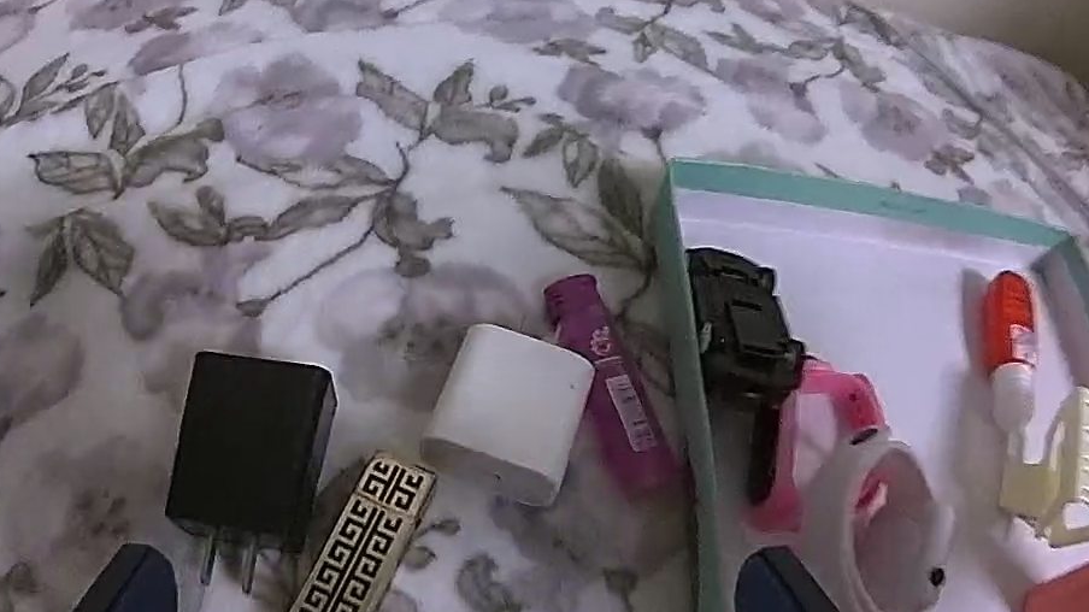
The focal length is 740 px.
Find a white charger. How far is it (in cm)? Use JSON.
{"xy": [510, 410], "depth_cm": 21.3}
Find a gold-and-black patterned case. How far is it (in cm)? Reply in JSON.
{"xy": [353, 584], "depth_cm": 19.3}
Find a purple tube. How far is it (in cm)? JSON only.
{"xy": [612, 386], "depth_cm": 23.3}
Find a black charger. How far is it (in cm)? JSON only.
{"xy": [251, 440], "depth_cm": 20.0}
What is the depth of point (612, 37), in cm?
34.1
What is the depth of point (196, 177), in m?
0.279
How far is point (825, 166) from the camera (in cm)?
30.6
